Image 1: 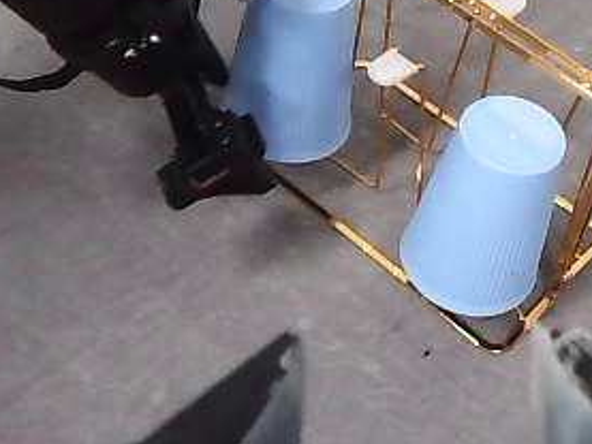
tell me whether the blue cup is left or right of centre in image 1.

Right

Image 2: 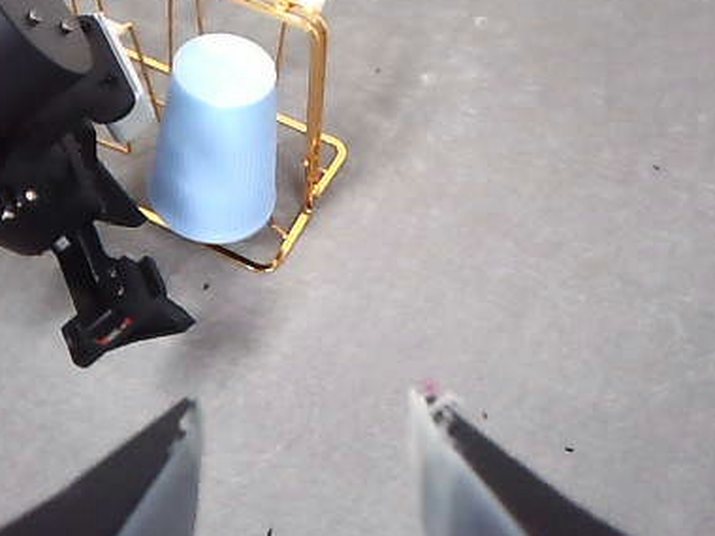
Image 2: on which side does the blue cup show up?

Left

